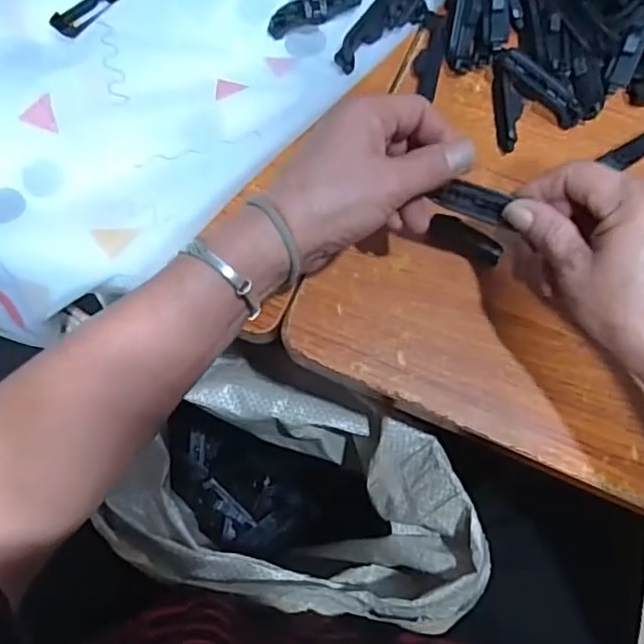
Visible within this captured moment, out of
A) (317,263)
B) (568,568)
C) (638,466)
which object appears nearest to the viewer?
(317,263)

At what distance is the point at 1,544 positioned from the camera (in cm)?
25.6

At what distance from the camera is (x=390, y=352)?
0.402 meters

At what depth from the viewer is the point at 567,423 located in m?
0.393

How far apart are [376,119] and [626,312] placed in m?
0.161

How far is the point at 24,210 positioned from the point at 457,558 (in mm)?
395

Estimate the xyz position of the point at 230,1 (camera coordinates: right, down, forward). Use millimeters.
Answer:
(-71, -247, 470)

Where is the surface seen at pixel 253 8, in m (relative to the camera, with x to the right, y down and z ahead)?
(-0.053, -0.243, 0.472)

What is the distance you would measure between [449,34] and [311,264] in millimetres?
237

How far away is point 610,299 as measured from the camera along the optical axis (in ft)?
1.002

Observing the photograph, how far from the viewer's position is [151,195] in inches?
16.42

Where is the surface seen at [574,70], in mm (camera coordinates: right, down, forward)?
(183, -182, 445)

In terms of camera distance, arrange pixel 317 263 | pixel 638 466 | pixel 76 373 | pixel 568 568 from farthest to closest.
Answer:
pixel 568 568 → pixel 638 466 → pixel 317 263 → pixel 76 373

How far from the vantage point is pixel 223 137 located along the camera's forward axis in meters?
0.430

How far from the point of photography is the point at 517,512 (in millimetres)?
475

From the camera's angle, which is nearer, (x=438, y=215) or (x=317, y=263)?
(x=317, y=263)

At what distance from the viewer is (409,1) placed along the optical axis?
44.5 centimetres

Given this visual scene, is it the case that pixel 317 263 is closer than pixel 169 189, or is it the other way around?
pixel 317 263

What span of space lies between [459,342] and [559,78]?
0.685 ft

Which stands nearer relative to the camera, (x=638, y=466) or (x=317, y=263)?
(x=317, y=263)

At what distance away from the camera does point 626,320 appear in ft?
0.990

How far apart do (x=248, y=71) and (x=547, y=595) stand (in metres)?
0.454

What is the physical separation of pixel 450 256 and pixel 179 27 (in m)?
0.264
